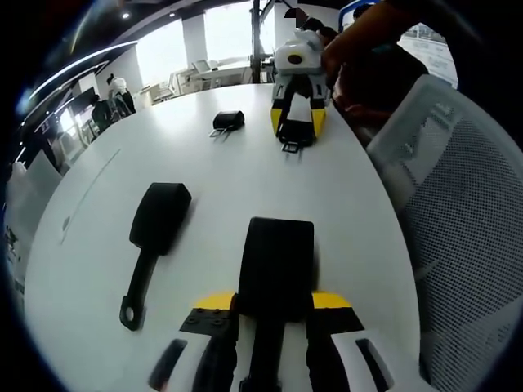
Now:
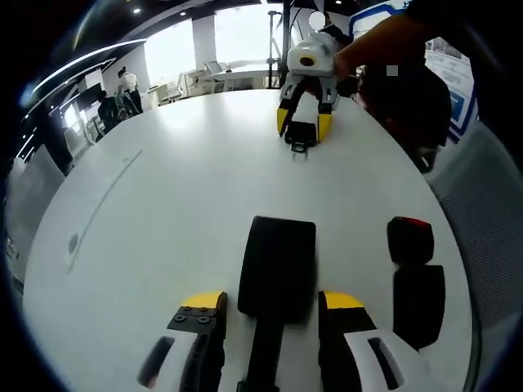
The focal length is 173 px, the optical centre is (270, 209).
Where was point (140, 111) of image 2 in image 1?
[133, 111]
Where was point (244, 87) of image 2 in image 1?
[232, 84]
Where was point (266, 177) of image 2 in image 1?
[185, 160]
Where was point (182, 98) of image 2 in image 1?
[174, 97]
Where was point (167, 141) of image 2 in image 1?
[136, 141]
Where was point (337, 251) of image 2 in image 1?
[210, 211]
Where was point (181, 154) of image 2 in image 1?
[141, 151]
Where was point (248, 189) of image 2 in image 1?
[170, 170]
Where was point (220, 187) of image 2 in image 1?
[154, 171]
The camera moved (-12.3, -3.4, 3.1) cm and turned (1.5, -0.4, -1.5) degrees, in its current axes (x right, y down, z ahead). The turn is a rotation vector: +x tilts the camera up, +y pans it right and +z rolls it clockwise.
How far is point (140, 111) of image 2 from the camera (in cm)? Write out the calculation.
In image 1: (133, 111)
Lens distortion: too large to triangulate
Depth ≈ 213.9 cm
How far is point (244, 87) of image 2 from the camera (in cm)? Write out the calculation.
In image 1: (232, 84)
Lens distortion: too large to triangulate
Depth ≈ 201.9 cm
